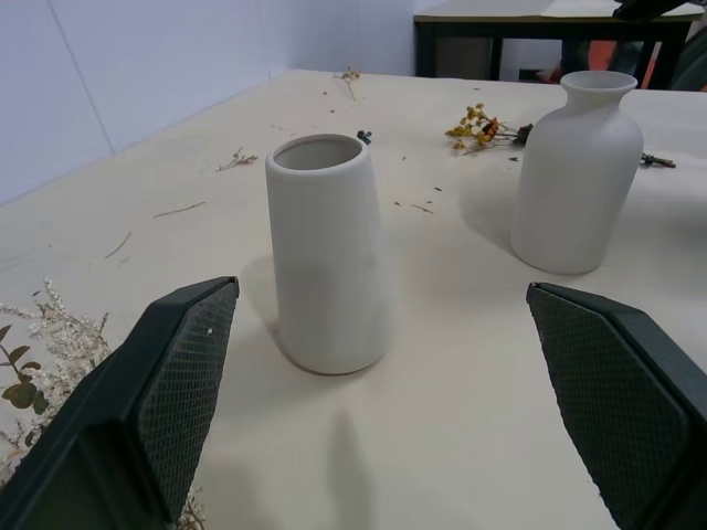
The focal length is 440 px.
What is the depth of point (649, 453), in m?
0.064
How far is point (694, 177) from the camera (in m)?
0.422
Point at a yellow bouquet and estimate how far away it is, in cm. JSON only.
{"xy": [483, 134], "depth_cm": 50.3}
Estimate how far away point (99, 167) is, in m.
0.569
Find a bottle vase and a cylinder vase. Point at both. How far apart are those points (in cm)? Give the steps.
Bottle vase: pixel (574, 170), depth: about 27.7 cm
Cylinder vase: pixel (327, 251), depth: about 21.8 cm
Difference in the image plane: about 16.4 cm
Depth difference = 27.7 - 21.8 = 5.9 cm
Distance = sqrt(difference in the image plane^2 + depth difference^2) = sqrt(16.4^2 + 5.9^2) = 17.4 cm
